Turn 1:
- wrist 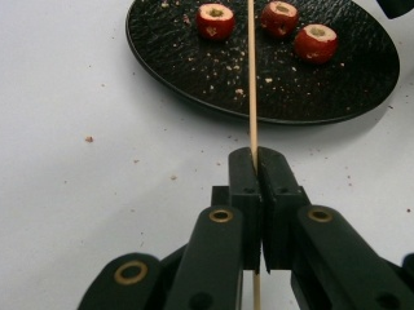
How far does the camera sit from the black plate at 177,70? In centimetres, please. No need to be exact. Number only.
18
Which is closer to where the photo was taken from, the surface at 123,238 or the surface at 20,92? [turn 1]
surface at 123,238
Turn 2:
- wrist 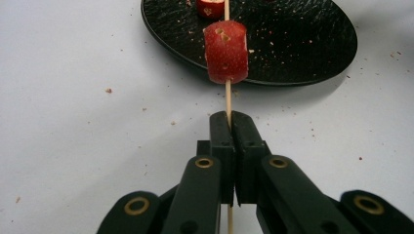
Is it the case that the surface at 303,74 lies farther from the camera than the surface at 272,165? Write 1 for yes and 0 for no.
1
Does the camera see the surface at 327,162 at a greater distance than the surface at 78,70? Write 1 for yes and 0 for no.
0
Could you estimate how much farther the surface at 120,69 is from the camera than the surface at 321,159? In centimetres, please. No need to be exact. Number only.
3
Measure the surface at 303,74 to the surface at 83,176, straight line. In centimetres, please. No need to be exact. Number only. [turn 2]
17
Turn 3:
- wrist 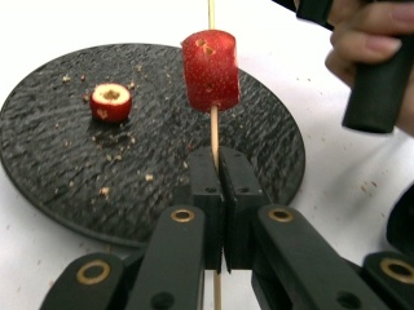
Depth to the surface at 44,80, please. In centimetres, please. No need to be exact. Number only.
20
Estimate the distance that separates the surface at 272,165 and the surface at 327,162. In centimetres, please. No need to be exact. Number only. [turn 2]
10
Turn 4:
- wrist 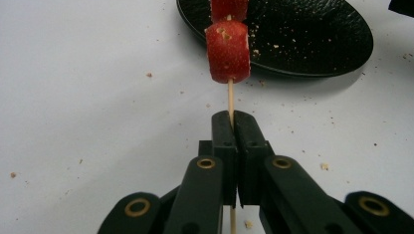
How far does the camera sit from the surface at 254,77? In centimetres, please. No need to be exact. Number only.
19
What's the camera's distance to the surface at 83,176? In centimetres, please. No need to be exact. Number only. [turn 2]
12
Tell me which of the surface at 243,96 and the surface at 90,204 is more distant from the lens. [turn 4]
surface at 243,96
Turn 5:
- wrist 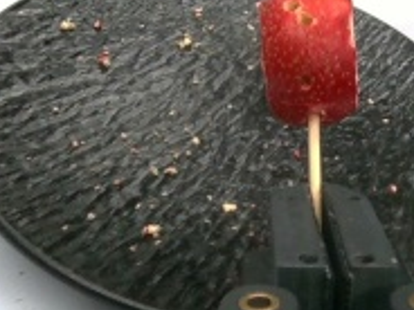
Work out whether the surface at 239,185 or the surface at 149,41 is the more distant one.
surface at 149,41
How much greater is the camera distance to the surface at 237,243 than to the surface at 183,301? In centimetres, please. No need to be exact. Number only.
3
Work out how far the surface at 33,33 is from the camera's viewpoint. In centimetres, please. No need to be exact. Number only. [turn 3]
28
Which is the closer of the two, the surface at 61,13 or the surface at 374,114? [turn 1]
surface at 374,114
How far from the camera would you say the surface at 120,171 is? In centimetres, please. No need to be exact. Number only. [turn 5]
17
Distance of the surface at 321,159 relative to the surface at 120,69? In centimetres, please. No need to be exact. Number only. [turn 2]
17
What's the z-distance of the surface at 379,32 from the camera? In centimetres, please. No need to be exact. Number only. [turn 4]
27
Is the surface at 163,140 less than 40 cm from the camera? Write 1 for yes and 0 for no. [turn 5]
1
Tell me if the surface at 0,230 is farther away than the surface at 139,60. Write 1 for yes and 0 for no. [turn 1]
0
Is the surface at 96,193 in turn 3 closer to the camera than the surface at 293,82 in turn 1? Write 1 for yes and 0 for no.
1
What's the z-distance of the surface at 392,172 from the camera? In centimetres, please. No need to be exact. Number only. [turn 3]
25
